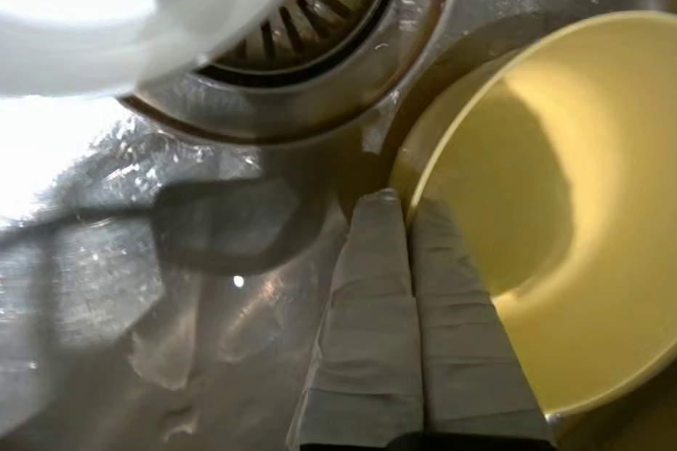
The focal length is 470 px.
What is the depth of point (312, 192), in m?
0.173
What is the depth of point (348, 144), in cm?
16.7
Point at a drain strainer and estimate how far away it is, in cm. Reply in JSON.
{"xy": [275, 57], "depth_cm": 13.8}
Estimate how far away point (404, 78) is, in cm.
16.2
